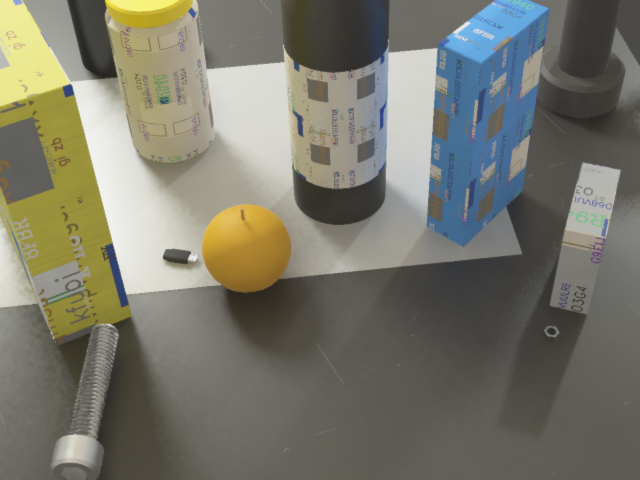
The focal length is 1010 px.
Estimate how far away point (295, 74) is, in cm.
72.1
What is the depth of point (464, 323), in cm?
73.6
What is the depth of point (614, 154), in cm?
85.9
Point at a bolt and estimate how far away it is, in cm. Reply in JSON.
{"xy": [87, 411], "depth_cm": 66.3}
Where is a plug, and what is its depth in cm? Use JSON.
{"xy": [179, 256], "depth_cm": 78.4}
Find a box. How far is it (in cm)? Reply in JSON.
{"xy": [584, 237], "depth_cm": 68.6}
